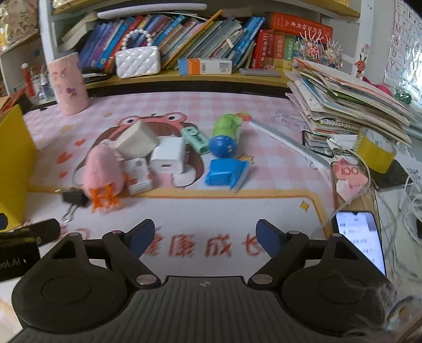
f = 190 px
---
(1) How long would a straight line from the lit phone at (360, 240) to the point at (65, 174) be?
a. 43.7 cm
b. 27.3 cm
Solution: a
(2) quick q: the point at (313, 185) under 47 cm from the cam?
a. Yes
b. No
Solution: a
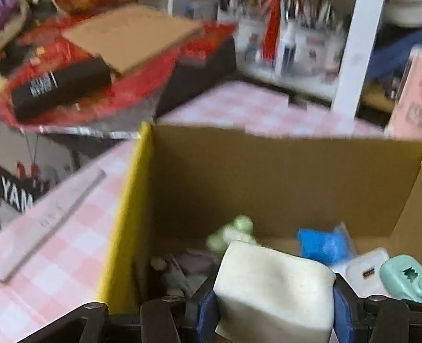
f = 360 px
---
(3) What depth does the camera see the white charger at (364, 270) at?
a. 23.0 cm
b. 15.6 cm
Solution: a
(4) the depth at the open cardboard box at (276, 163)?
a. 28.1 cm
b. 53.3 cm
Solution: a
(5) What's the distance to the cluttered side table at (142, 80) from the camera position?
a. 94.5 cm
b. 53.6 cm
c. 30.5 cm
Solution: b
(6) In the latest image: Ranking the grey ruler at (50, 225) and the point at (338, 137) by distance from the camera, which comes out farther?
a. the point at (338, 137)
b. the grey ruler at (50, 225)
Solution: b
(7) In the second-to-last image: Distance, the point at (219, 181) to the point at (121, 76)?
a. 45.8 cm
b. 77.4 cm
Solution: a
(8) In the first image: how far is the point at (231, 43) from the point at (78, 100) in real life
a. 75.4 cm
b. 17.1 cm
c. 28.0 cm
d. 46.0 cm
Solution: d
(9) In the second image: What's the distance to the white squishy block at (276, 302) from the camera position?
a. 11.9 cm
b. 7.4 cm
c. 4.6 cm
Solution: a
